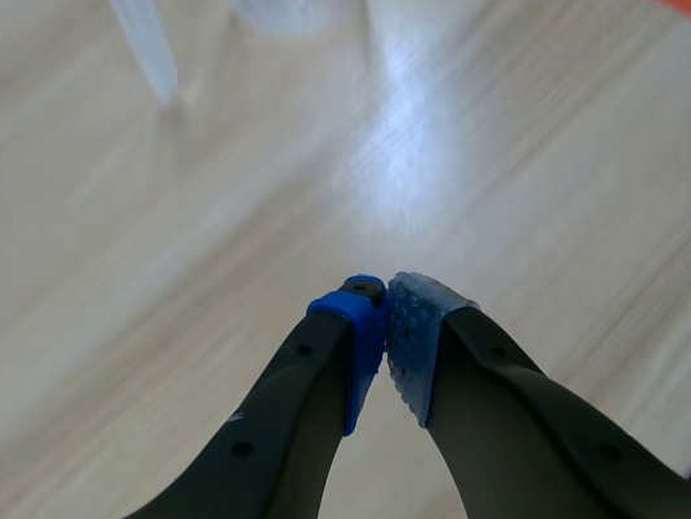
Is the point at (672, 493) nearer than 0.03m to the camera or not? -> nope
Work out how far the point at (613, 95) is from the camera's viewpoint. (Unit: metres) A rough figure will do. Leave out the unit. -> 0.24
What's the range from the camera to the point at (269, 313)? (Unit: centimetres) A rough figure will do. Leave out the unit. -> 22
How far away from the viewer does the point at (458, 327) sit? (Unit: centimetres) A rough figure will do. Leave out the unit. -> 10
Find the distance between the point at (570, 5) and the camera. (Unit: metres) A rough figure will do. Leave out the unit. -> 0.26
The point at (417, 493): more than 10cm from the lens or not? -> yep
